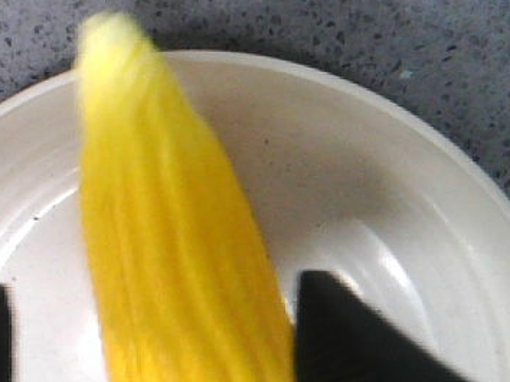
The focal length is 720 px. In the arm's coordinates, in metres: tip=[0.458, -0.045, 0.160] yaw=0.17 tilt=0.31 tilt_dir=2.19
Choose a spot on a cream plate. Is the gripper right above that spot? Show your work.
Cream plate: pixel (362, 193)
Going straight down, the gripper lands at: (170, 273)
Gap right in the picture ≈ 0.046 m
Gap up in the picture ≈ 0.011 m
Picture right, in the arm's axes = (cos(yaw), sin(yaw)) = (cos(0.17), sin(0.17)) = (0.986, 0.169)
Picture up, in the arm's axes = (-sin(yaw), cos(yaw)) = (-0.169, 0.986)
Move = gap right × picture right + gap up × picture up = 0.046 × (0.986, 0.169) + 0.011 × (-0.169, 0.986) = (0.043, 0.019) m
Goal = tip + move = (0.458, -0.045) + (0.043, 0.019) = (0.501, -0.026) m
Length of the move = √(0.043² + 0.019²) = 0.047 m
Lined up (within 0.02 m)? 0.047 ≥ 0.02, so no
